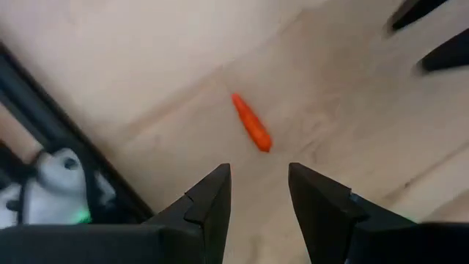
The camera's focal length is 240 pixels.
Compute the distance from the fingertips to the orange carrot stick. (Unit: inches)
3.8
